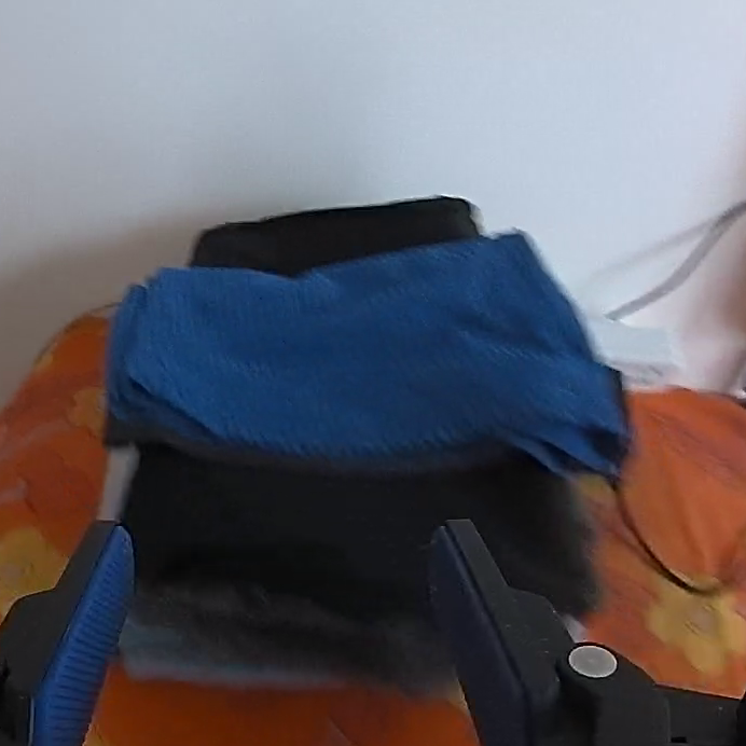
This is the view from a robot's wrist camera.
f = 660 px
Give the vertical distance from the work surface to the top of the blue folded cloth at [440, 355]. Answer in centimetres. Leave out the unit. 15.6
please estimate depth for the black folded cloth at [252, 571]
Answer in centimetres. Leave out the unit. 24.2
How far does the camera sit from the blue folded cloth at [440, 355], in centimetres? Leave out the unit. 28.3
